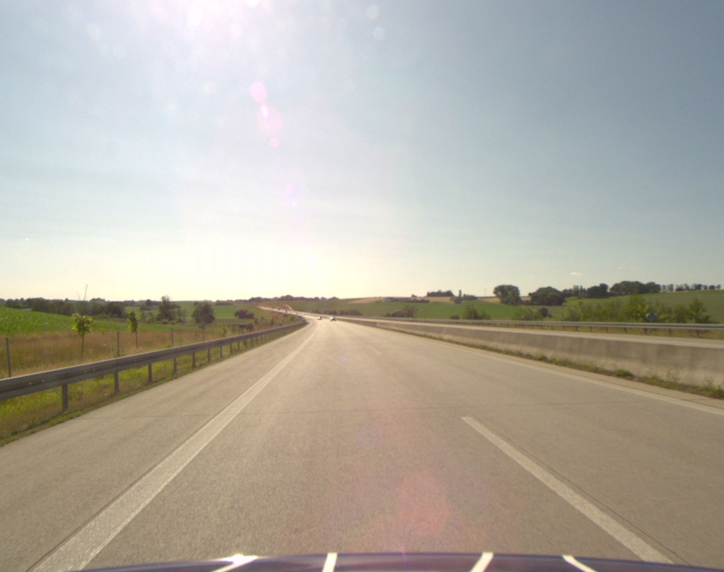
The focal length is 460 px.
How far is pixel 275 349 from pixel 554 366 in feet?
49.5

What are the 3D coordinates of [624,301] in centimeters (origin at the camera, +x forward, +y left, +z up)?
(4230, -2304, -152)

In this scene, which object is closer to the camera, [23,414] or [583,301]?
[23,414]

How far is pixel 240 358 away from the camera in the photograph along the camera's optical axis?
1919 cm

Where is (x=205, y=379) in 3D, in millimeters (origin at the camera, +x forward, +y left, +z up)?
(12547, 4451, -2656)

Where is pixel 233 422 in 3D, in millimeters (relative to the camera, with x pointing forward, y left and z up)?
(7241, 2137, -2241)

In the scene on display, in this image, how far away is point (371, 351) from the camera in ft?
68.3

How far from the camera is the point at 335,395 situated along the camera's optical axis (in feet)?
31.5

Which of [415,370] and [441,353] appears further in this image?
[441,353]

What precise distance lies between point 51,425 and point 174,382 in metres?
4.85

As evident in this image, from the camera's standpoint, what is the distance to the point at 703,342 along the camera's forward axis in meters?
22.5

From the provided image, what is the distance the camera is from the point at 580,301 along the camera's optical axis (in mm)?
53198

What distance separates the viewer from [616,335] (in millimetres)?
29543

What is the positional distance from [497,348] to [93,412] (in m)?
14.6

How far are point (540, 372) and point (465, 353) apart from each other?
6177 mm

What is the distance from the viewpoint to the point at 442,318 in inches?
3125

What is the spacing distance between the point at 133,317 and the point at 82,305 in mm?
8840

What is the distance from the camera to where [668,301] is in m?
38.6

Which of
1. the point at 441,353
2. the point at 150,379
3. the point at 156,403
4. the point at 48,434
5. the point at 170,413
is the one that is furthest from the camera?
the point at 441,353

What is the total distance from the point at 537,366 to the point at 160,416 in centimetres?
1056

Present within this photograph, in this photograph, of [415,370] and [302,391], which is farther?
[415,370]

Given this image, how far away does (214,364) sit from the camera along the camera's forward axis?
16.8 metres

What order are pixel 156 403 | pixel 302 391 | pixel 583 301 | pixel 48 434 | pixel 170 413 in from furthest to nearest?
pixel 583 301, pixel 302 391, pixel 156 403, pixel 170 413, pixel 48 434
